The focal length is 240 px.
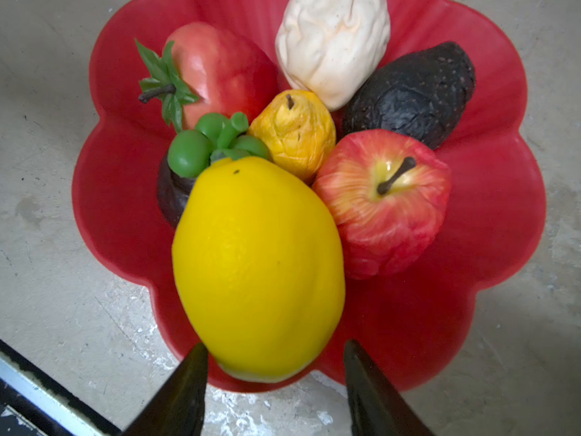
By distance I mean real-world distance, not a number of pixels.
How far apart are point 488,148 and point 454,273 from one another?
0.074 metres

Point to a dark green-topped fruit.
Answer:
[191,151]

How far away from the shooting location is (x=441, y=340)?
4.84 inches

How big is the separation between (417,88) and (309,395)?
0.183m

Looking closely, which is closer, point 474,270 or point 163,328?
point 163,328

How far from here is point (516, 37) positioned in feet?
0.725

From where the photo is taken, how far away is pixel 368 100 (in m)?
0.144

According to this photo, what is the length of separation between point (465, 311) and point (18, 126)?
0.309 meters

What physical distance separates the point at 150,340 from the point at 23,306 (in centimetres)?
8.8

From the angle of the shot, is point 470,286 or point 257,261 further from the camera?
point 470,286

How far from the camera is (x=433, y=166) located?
11.6cm

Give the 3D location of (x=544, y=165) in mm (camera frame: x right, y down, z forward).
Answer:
(196, -38, 203)

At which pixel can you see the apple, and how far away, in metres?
(385,200), 0.108 metres

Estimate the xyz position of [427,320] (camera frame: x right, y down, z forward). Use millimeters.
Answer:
(68, 48, 128)

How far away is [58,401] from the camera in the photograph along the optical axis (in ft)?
0.478

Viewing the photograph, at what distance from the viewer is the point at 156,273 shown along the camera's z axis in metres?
0.120

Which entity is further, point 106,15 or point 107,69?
point 106,15

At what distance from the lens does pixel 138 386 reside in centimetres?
15.1

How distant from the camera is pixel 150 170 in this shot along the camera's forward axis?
14.6 centimetres
